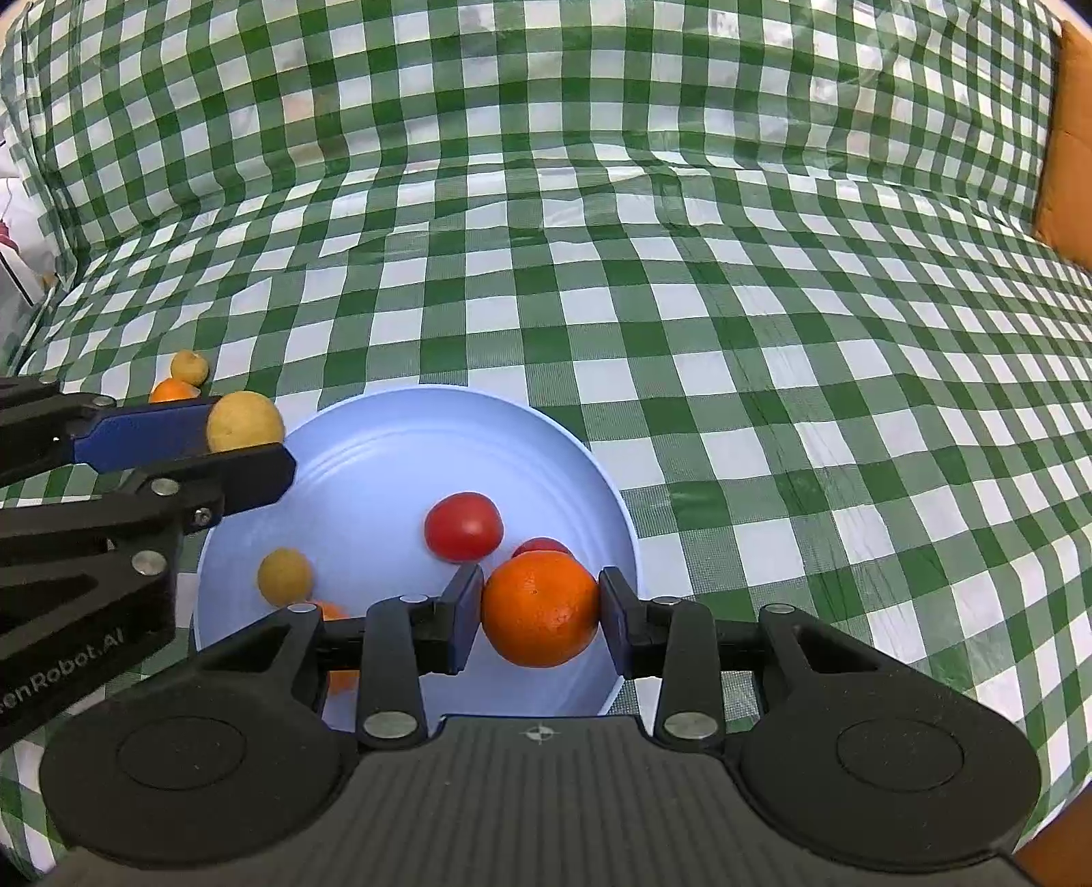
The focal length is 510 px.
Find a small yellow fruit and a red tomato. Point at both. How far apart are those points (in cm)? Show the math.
Small yellow fruit: at (286, 577), depth ~ 20.3 cm
Red tomato: at (463, 527), depth ~ 21.3 cm
Gap across the image ~ 8.4 cm
Depth gap = 21.3 - 20.3 = 1.0 cm
Straight-line distance = sqrt(gap across the image**2 + depth gap**2) = sqrt(8.4**2 + 1.0**2) = 8.5 cm
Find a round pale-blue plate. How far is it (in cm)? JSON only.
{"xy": [381, 437], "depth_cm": 25.9}
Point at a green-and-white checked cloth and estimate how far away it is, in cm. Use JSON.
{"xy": [683, 342], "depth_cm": 30.8}
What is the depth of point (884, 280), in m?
0.356
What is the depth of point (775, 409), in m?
0.281
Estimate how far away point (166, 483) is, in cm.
9.6
